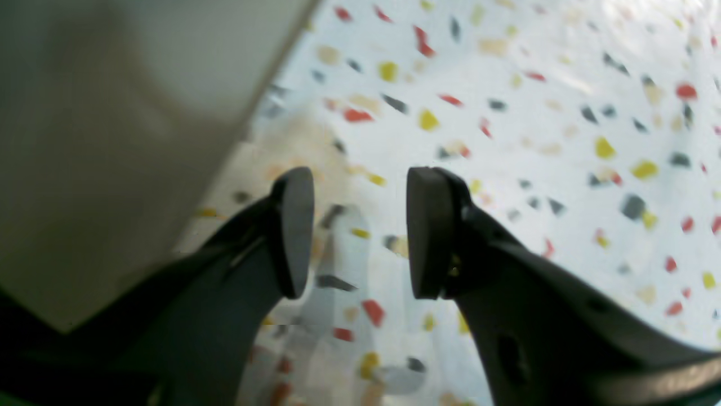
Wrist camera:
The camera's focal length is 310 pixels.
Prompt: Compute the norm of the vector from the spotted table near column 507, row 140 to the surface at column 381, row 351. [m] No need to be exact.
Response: 0.13 metres

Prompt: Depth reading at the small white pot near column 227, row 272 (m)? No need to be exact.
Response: I can't spot any small white pot.

